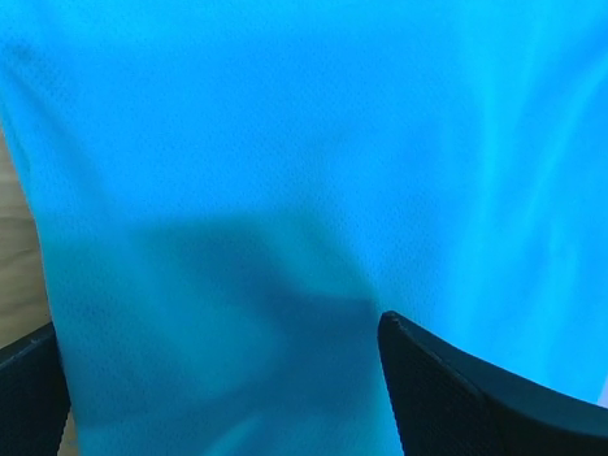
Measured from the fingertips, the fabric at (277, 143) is 5.4 cm away.
